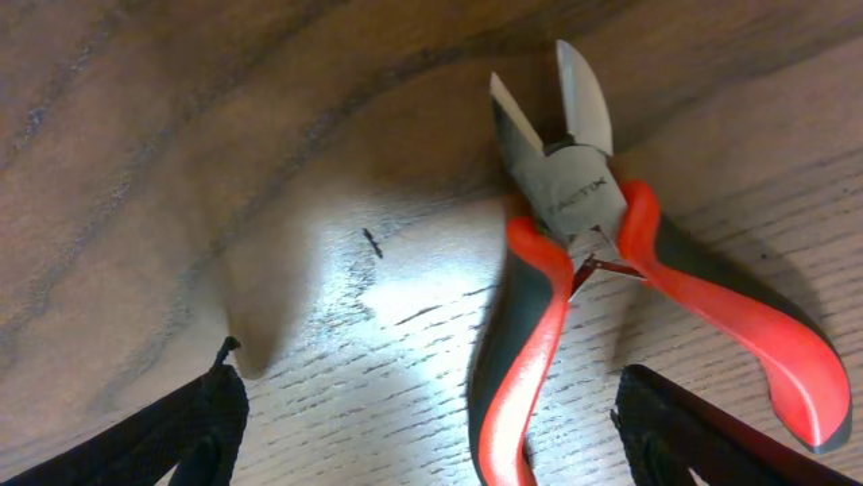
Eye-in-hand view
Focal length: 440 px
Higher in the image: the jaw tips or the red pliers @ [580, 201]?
The red pliers @ [580, 201].
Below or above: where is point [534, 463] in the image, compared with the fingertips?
Below.
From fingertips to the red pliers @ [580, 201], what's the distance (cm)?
Roughly 5.4 centimetres.
